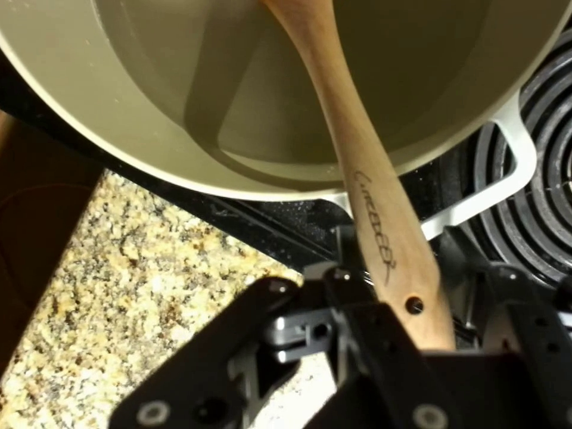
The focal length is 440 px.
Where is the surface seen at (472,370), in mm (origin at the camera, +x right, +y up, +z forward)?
(38, -32, 87)

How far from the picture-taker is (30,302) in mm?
1320

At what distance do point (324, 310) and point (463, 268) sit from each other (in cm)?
5.0

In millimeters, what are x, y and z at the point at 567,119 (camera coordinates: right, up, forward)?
(178, 60, 262)

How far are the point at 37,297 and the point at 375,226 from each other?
1.400m

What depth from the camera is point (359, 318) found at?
0.095 meters

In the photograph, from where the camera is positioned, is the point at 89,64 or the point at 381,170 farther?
the point at 89,64

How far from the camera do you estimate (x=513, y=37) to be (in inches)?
7.34

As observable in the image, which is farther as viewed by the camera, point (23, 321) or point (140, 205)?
point (23, 321)

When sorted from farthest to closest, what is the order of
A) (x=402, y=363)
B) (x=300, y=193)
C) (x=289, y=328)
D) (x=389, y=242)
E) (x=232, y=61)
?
(x=232, y=61) > (x=300, y=193) > (x=389, y=242) > (x=289, y=328) > (x=402, y=363)

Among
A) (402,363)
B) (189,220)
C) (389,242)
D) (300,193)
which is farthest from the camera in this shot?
(189,220)

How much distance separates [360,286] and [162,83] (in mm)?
195

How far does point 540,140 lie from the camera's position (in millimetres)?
264

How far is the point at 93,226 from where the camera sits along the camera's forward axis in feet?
1.218

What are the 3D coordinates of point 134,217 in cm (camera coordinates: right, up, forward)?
(-12.1, -0.2, 36.6)

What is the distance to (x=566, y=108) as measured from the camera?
26.0cm

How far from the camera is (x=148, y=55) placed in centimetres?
26.2

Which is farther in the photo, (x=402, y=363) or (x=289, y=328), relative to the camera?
(x=289, y=328)

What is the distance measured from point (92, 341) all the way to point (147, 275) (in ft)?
0.249

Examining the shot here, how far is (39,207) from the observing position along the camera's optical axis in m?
1.284

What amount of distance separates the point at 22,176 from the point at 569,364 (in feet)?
4.701

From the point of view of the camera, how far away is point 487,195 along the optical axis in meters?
0.175

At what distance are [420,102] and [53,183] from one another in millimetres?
1254
